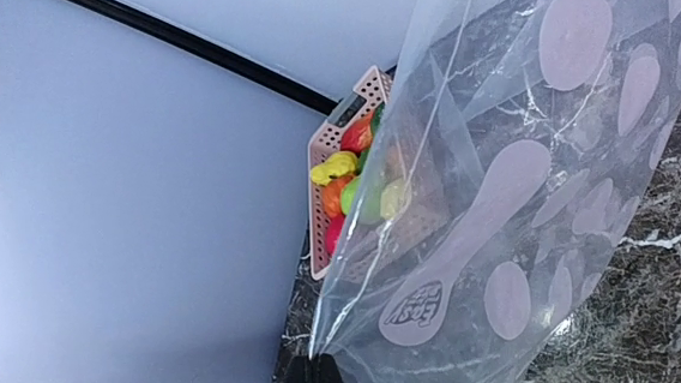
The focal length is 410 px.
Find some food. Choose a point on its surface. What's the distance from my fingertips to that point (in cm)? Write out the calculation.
Where the fingertips would meet: pixel (312, 372), depth ≈ 9.4 cm
Food: pixel (331, 192), depth ≈ 63.1 cm
Ahead = object depth − fingertip depth = 63.1 − 9.4 = 53.7 cm
Right of the fingertips ≈ 3.1 cm
Down from the fingertips ≈ -0.7 cm
Total distance = √(ahead² + right² + down²) = √(53.7² + 3.1² + (-0.7)²) = 53.8 cm
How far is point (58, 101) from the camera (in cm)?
69.2
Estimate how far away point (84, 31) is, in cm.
74.7
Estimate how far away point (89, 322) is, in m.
0.626
